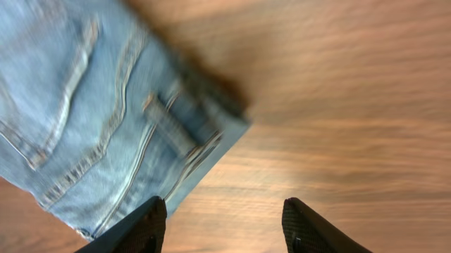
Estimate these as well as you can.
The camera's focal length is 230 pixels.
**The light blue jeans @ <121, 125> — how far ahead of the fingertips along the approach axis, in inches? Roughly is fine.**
5

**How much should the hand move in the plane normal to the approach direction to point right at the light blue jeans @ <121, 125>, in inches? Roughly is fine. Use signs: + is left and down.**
(4, 1)

